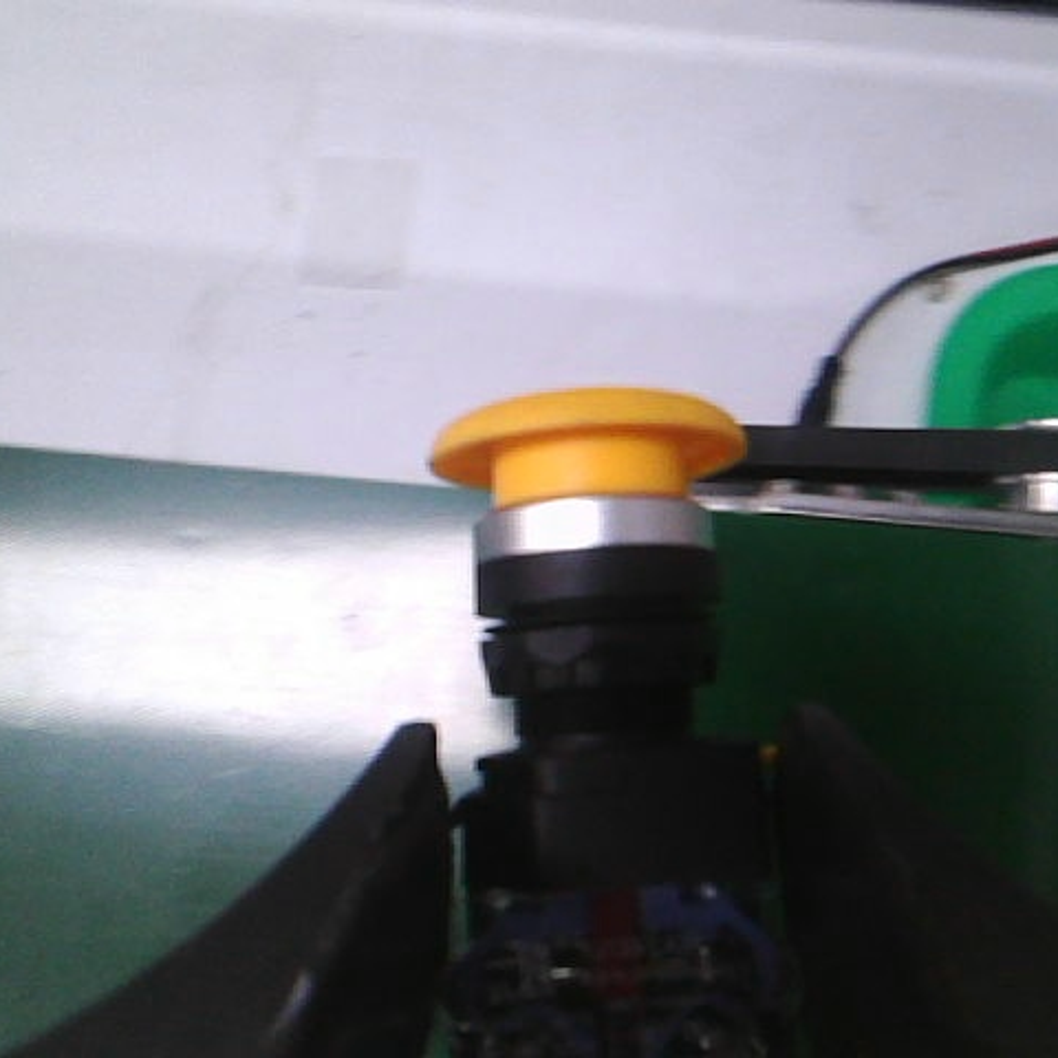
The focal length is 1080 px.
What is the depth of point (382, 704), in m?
0.228
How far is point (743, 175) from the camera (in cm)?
32.8
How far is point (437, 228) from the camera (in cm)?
32.2
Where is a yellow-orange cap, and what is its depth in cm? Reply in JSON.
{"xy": [569, 441], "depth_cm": 11.5}
